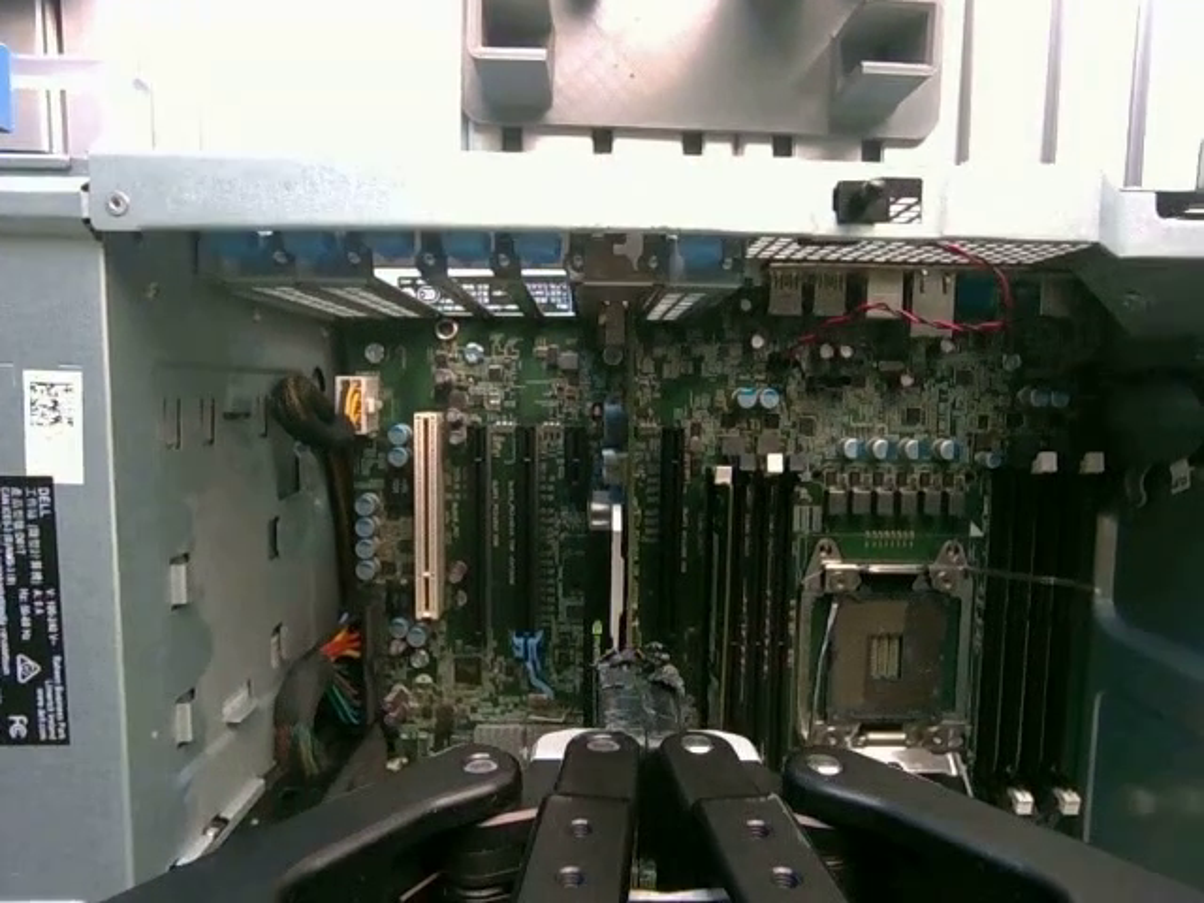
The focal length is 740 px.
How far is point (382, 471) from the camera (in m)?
0.315
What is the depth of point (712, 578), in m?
0.319
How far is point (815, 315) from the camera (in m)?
0.307
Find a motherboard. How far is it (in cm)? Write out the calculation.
Position in the image: (712, 518)
Endpoints: (356, 514), (990, 514)
Apparent size = 990 - 356 = 634 px
Actual size ~ 27.2 cm
Distance from the camera = focal length * actual size / apparent size = 740 * 27.2 / 634 = 31.7 cm
